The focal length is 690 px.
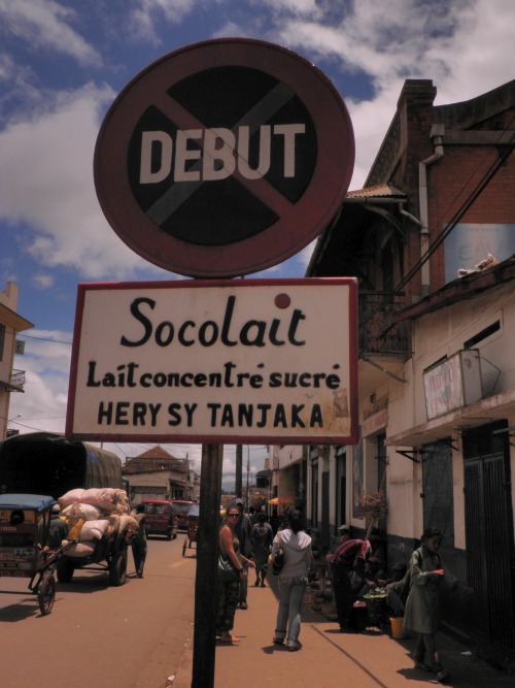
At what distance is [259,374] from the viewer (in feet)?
6.73

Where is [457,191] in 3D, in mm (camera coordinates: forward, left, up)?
(13477, -3906, 2972)

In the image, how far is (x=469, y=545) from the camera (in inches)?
376

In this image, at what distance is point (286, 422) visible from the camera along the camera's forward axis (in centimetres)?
201

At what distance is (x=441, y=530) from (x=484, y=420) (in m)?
2.92

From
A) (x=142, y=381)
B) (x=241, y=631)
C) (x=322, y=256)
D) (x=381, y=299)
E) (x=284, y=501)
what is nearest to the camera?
(x=142, y=381)

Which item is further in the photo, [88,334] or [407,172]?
[407,172]

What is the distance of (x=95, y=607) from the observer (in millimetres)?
10961

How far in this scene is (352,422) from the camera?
1.96 meters

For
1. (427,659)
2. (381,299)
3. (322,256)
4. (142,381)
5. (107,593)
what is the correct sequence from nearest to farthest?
(142,381) < (427,659) < (107,593) < (381,299) < (322,256)

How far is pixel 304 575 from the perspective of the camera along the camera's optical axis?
9.14 m

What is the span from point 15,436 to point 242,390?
15277mm

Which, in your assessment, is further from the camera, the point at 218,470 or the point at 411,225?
the point at 411,225

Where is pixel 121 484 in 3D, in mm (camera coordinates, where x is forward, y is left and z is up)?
(20359, 4020, -4126)

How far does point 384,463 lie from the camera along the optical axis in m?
15.8

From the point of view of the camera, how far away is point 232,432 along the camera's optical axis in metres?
2.04

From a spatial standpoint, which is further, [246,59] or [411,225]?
[411,225]

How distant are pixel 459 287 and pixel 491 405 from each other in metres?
2.14

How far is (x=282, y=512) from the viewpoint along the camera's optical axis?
3278cm

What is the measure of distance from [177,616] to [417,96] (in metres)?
10.7

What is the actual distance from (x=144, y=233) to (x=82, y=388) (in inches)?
21.3

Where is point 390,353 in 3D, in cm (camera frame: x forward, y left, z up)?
(1327, -256, -18)

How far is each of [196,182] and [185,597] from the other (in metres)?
11.4
